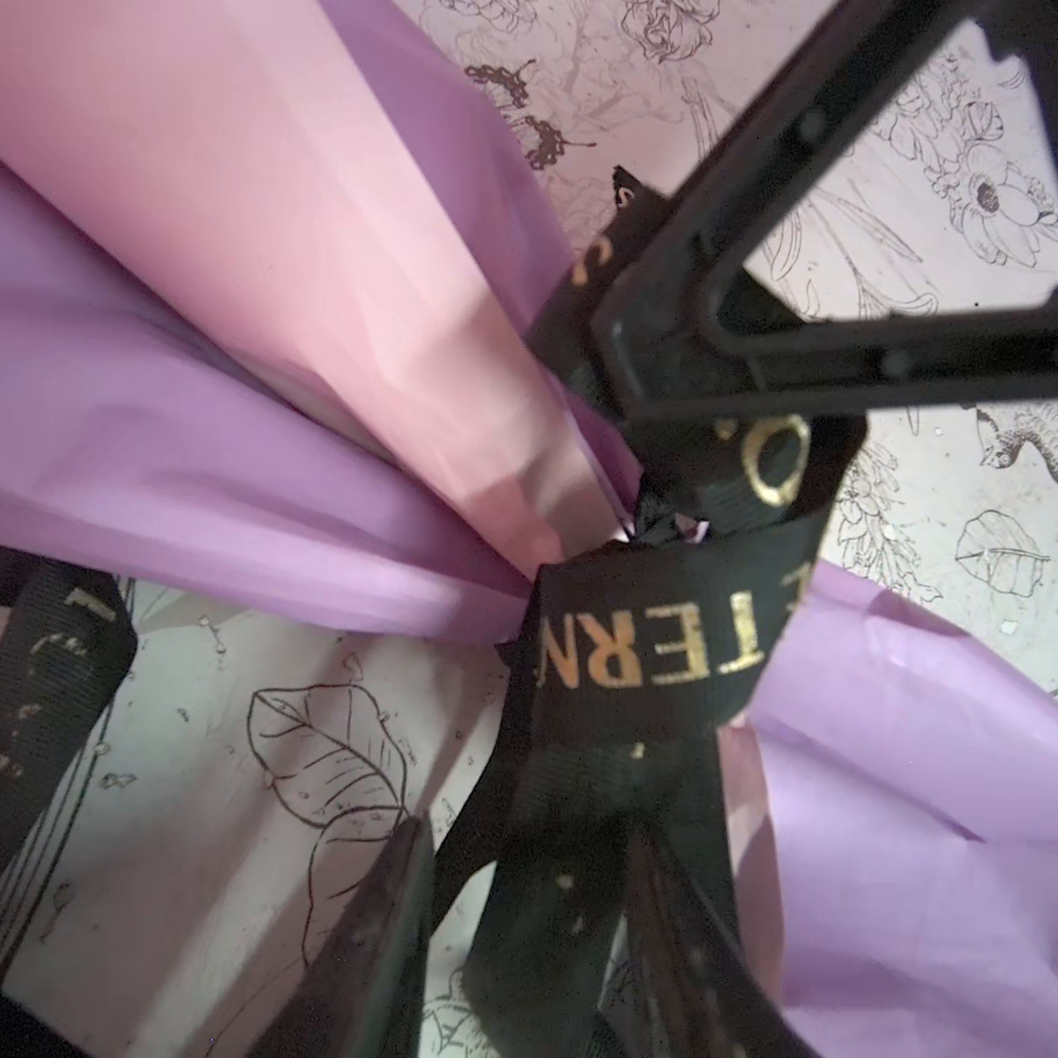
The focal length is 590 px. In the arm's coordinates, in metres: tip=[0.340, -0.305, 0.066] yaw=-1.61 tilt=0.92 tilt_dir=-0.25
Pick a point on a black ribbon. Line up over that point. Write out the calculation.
Black ribbon: pixel (638, 642)
Where the gripper would land: (513, 857)
Offset right in the image ≈ 0.008 m
Offset up in the image ≈ 0.026 m
Image right, in the arm's axes = (cos(yaw), sin(yaw)) = (cos(-1.61), sin(-1.61)) = (-0.039, -0.999)
Image up, in the arm's axes = (-sin(yaw), cos(yaw)) = (0.999, -0.039)
Move = offset right × image right + offset up × image up = 0.008 × (-0.039, -0.999) + 0.026 × (0.999, -0.039) = (0.026, -0.009) m
Target = tip + move = (0.340, -0.305) + (0.026, -0.009) = (0.366, -0.314) m
Distance to move = √(0.026² + (-0.009)²) = 0.028 m
Already lined up (within 0.02 m)? 0.028 ≥ 0.02, so no
